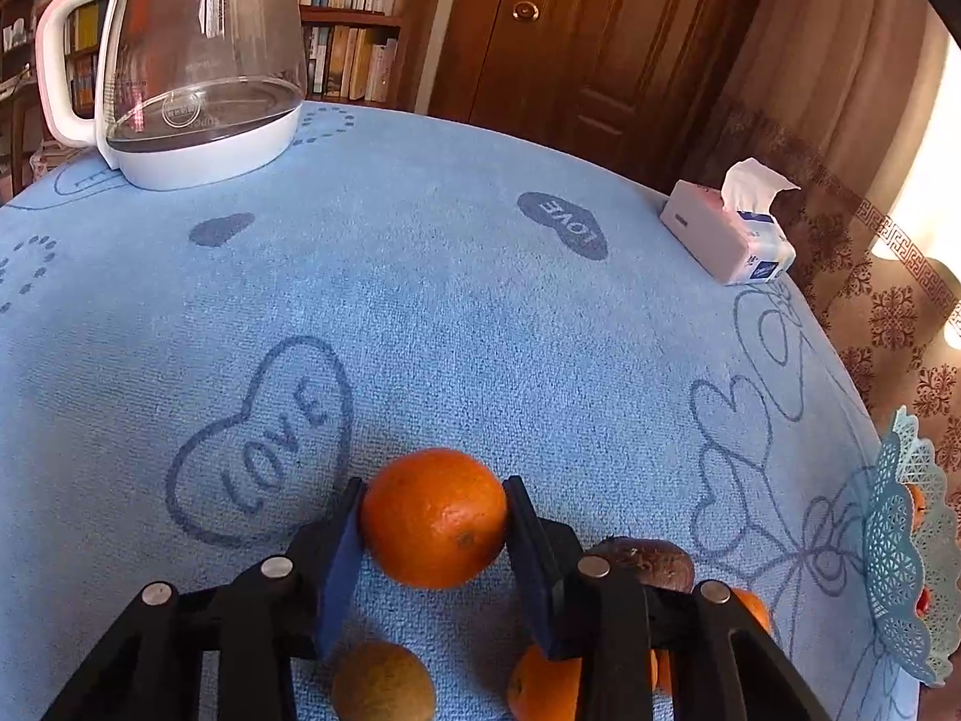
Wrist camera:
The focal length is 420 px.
Q: Where would you grab the dark brown fruit @ (643, 561), its right or left side, to pull it out toward the nearest side edge of the image?
A: Right
Q: Suppose the robot picks up the tan round fruit @ (384, 694), then the dark brown fruit @ (643, 561). Which way does its hand move between the picks, right or left?
A: Right
Q: For a person standing opposite the camera and facing it, which side of the tissue pack is the tan round fruit @ (384, 694) on from their point of view, right or left?
A: Right
Q: Scrolling through this picture from its lower end, which of the orange tangerine @ (434, 519) or the tissue pack do you come across first?
A: The orange tangerine
Q: Suppose the orange tangerine @ (434, 519) and the tissue pack swapped positions. From the camera's view, which side of the tissue pack would the orange tangerine @ (434, 519) sit on, right or left?
A: Right
Q: If the camera faces along -z, as in OpenGL, which would have the smaller z coordinate, the tissue pack or the dark brown fruit @ (643, 561)?
A: The tissue pack
